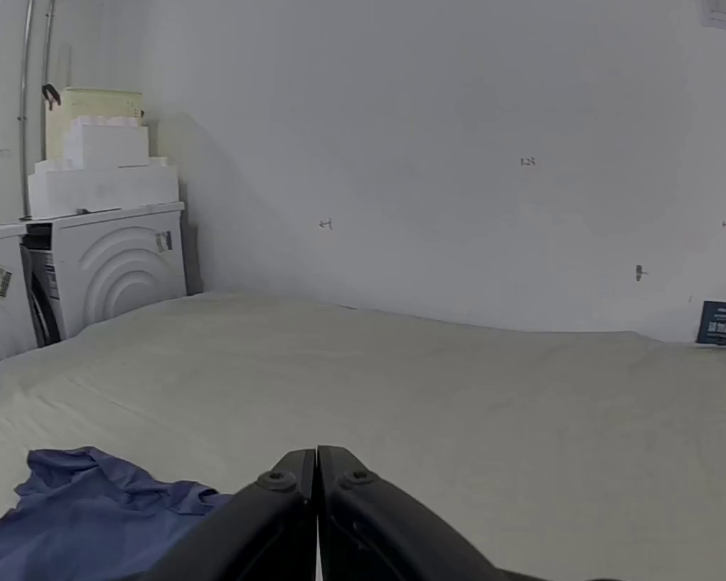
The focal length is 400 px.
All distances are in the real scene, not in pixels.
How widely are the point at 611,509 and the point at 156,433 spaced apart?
2.238 feet

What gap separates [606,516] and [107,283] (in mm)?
1430

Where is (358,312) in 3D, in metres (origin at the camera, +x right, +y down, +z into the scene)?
(-0.015, 0.067, 1.225)

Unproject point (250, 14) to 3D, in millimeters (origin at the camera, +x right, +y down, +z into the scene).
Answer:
(-407, -1052, 1261)

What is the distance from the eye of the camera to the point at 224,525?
2.64 inches

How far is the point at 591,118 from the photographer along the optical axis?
929 mm

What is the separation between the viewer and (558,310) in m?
1.09

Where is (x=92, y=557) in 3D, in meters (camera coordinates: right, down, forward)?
(-0.300, 0.313, 0.327)

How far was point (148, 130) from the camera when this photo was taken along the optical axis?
5.306 feet

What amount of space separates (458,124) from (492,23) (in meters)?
0.32

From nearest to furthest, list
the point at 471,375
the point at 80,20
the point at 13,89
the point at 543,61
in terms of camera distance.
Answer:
1. the point at 471,375
2. the point at 543,61
3. the point at 13,89
4. the point at 80,20

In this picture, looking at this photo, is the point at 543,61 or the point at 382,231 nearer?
the point at 543,61

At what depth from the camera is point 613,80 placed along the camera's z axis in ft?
2.86

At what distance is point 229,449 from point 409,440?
0.899ft

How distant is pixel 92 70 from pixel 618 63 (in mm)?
2407

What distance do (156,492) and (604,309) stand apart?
114.2 cm

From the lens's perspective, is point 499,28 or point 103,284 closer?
point 499,28

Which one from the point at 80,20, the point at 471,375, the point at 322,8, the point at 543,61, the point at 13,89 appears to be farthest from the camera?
the point at 80,20

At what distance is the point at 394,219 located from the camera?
1242 mm

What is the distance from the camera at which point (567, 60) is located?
91.1 centimetres

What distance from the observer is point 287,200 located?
139.1 centimetres

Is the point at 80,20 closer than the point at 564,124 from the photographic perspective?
No

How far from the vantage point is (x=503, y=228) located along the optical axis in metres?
1.11
